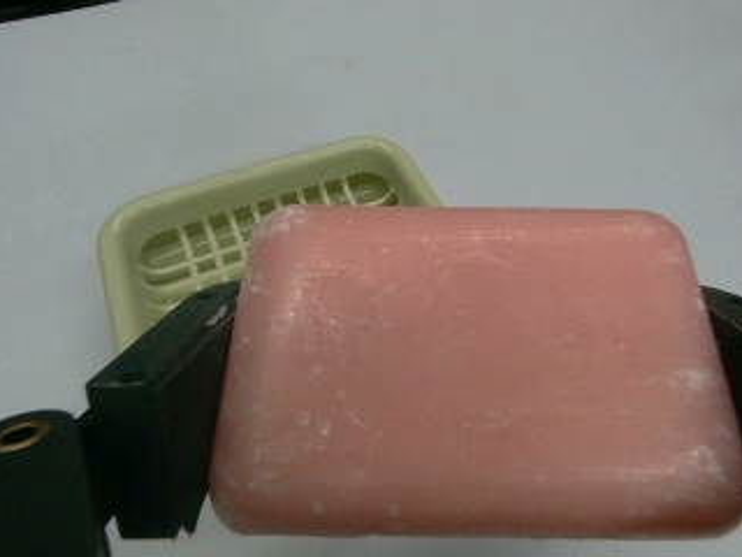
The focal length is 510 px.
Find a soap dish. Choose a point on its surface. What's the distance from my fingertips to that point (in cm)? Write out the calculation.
Where the fingertips would meet: pixel (453, 312), depth ≈ 11.4 cm
Soap dish: pixel (172, 242), depth ≈ 19.8 cm
Forward = object depth - fingertip depth = 19.8 - 11.4 = 8.4 cm
Right of the fingertips ≈ -10.3 cm
Down from the fingertips ≈ -2.2 cm
Distance = √(forward² + right² + down²) = √(8.4² + (-10.3)² + (-2.2)²) = 13.5 cm
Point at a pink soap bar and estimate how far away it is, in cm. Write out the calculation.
Location: (476, 388)
Edge pixels: (228, 371), (722, 371)
Apparent span = 722 - 228 = 494 px
True span ≈ 7.2 cm
Depth = focal length · true span / apparent span = 510 · 7.2 / 494 = 7.4 cm
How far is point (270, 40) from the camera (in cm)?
30.2
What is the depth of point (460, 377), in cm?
7.1
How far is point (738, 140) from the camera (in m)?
0.28
